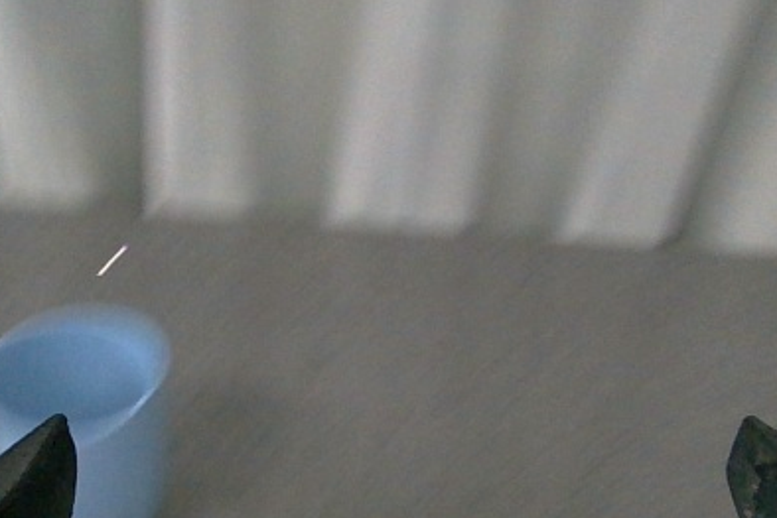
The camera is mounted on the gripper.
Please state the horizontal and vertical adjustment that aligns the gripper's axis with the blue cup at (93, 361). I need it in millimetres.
Go 115 millimetres to the left and 151 millimetres down.

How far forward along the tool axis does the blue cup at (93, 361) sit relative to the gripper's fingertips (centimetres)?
Roughly 22.6 centimetres.

